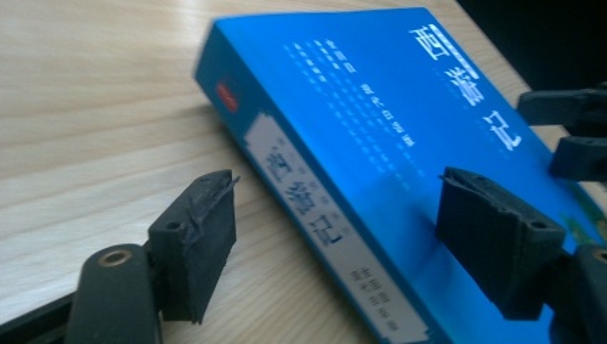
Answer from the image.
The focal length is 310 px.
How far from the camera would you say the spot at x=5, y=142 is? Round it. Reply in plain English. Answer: The distance from the camera to the spot at x=5, y=142 is 10 centimetres.
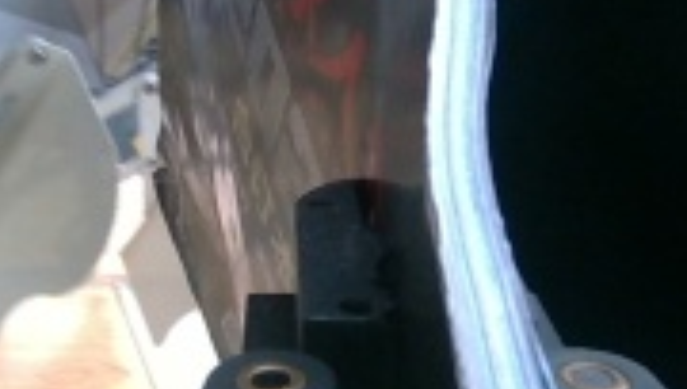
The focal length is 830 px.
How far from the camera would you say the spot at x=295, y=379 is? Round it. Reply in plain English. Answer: The distance from the camera to the spot at x=295, y=379 is 7 centimetres.
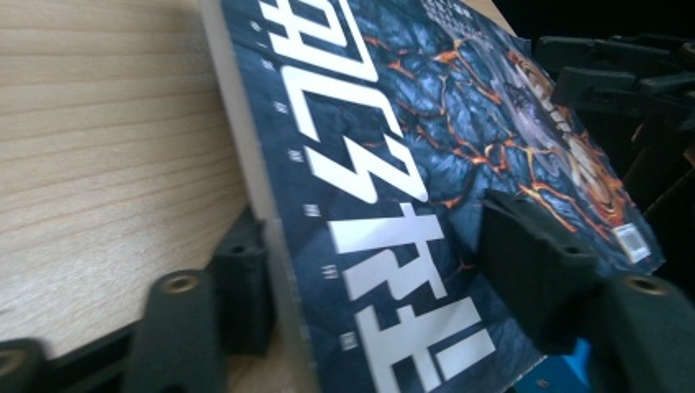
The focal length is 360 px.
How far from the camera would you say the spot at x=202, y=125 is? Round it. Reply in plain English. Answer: The distance from the camera to the spot at x=202, y=125 is 14 centimetres.
